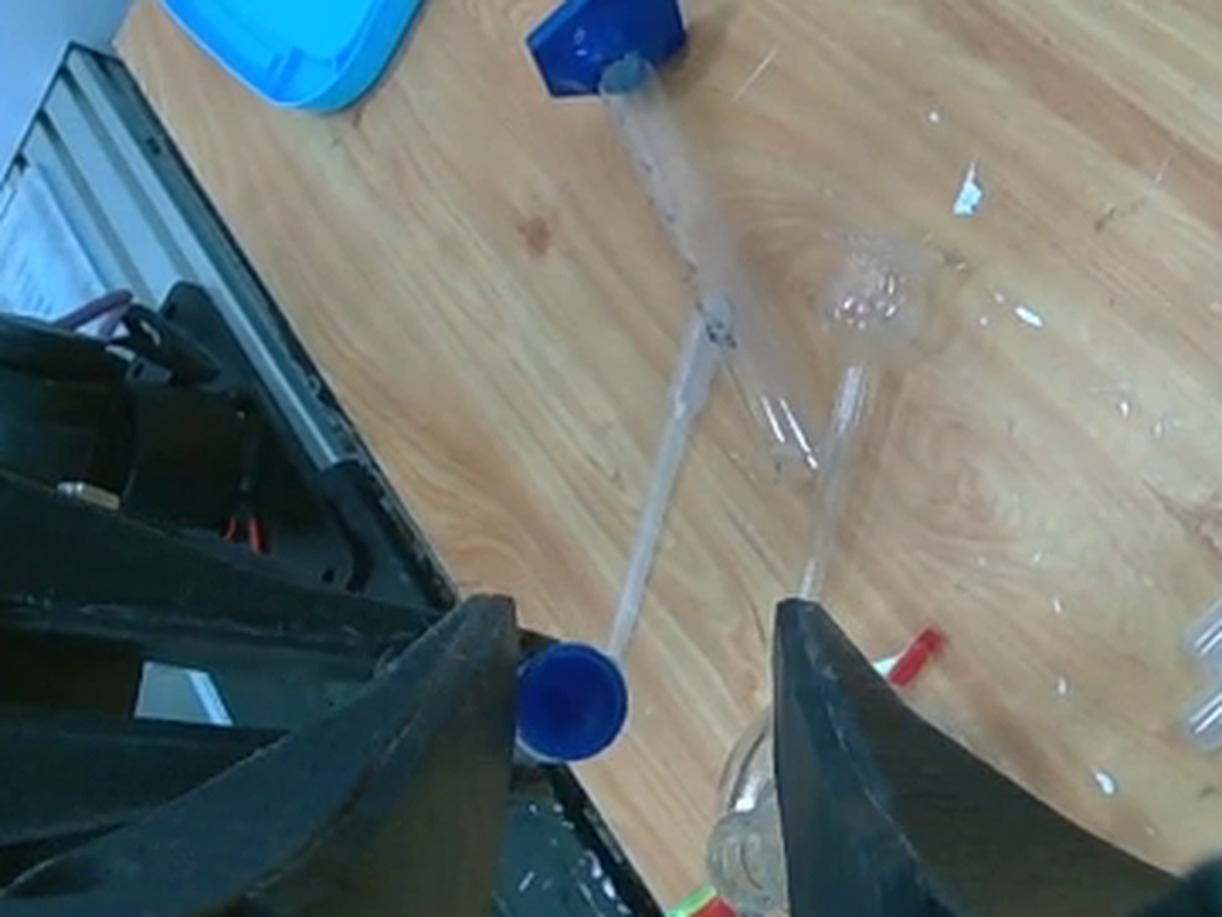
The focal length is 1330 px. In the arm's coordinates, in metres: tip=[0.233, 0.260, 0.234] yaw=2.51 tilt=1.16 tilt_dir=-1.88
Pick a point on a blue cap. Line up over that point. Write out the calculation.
Blue cap: at (622, 18)
Spot straight below the gripper: (1205, 670)
Error right in the image ≈ -0.159 m
Error up in the image ≈ 0.210 m
Image right, in the arm's axes = (cos(yaw), sin(yaw)) = (cos(2.51), sin(2.51)) = (-0.807, 0.590)
Image up, in the arm's axes = (-sin(yaw), cos(yaw)) = (-0.590, -0.807)
Move = error right × image right + error up × image up = -0.159 × (-0.807, 0.590) + 0.210 × (-0.590, -0.807) = (0.004, -0.263) m
Goal = tip + move = (0.233, 0.260) + (0.004, -0.263) = (0.237, -0.003) m
Length of the move = √(0.004² + (-0.263)²) = 0.263 m
Lined up to begin with (within 0.02 m)? 0.263 ≥ 0.02, so no
